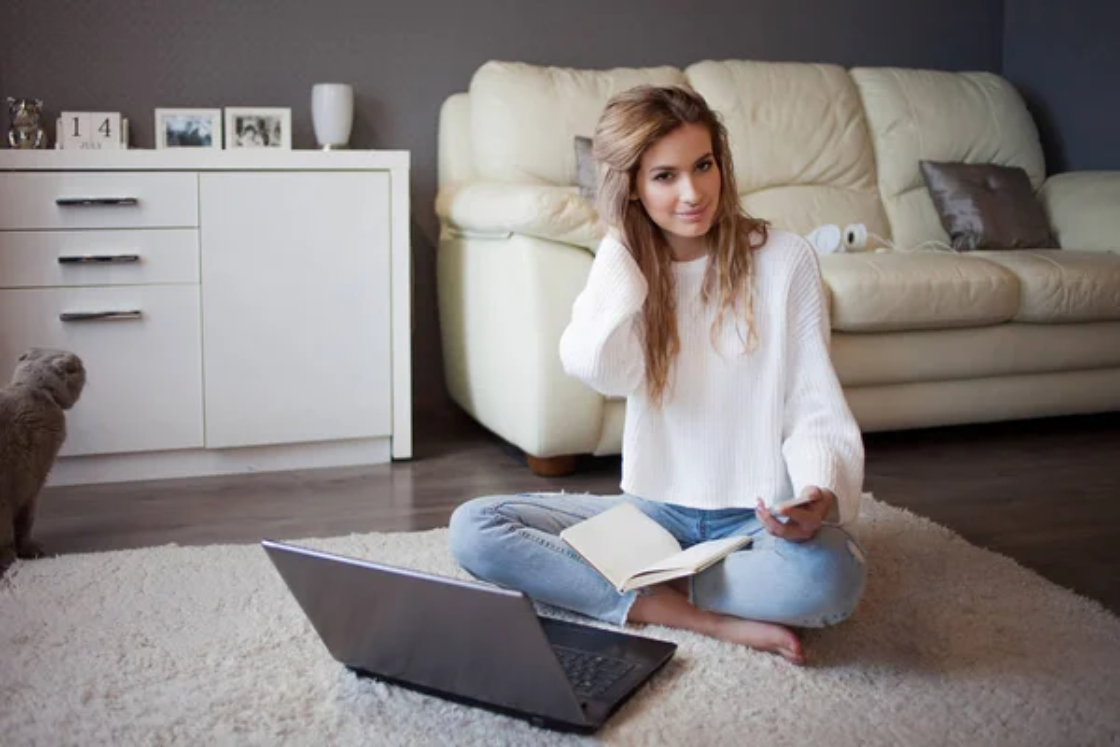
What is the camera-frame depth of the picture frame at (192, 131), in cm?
314.6
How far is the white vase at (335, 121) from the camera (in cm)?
318.2
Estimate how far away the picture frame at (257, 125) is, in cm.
318.4
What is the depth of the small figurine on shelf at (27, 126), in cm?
298.0
